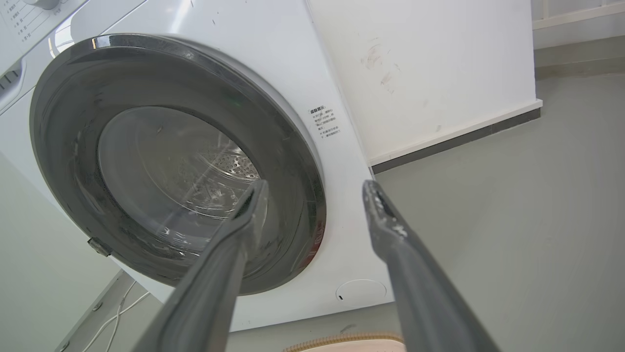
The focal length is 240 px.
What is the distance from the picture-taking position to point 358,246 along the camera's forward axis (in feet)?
1.594

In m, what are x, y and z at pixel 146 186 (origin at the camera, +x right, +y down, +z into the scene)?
(-0.338, 0.023, 0.490)

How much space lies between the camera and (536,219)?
57.9 cm

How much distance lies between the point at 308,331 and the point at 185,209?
0.435 meters

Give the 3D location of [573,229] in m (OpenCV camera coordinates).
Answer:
(0.595, 0.123, 0.517)

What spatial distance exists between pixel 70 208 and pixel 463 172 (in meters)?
1.065

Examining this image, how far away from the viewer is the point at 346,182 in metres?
0.408

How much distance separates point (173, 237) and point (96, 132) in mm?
248

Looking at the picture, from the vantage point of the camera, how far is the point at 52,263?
3.413 feet

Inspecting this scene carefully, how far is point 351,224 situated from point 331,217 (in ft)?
0.137

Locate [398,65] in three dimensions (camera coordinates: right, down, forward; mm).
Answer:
(309, -389, 848)

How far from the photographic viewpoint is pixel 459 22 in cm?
74.4

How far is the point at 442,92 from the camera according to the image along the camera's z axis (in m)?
0.872

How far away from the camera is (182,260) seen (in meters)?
0.503

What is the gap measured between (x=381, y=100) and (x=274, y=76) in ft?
2.291

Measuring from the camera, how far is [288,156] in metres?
0.331

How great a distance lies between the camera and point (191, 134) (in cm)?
41.9

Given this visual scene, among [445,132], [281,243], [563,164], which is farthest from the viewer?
[445,132]

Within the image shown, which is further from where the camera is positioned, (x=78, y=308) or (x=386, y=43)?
(x=78, y=308)

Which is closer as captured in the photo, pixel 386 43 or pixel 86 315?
pixel 386 43

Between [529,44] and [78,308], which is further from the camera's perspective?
[78,308]

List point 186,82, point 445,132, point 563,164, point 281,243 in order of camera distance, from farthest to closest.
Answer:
1. point 445,132
2. point 563,164
3. point 281,243
4. point 186,82

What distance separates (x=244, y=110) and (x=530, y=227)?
70.9 cm
